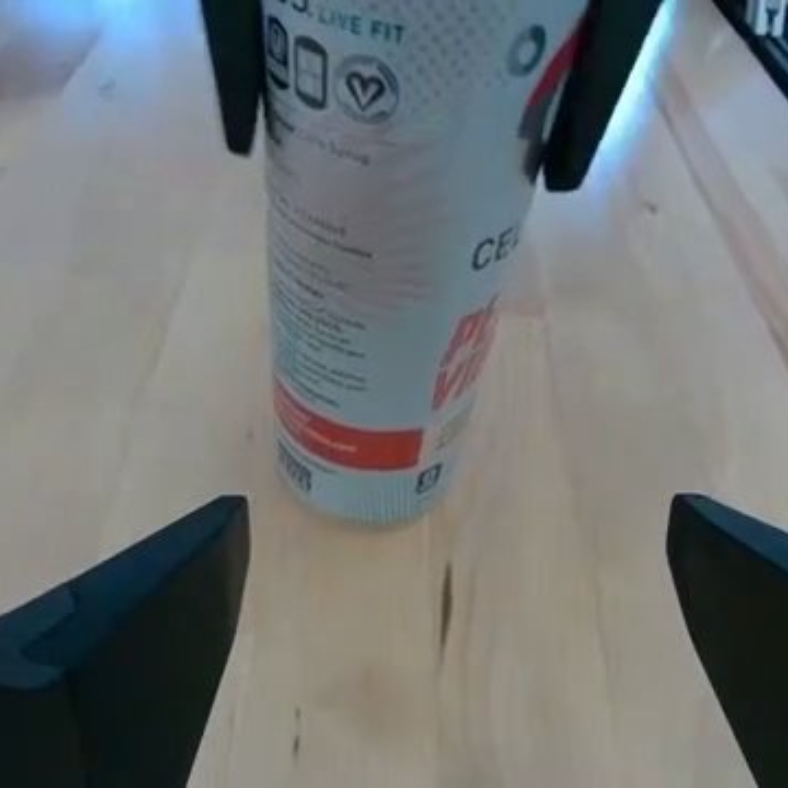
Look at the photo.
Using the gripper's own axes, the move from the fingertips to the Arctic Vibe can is 0.2 inches left, 2.5 inches up and 0.7 inches forward.
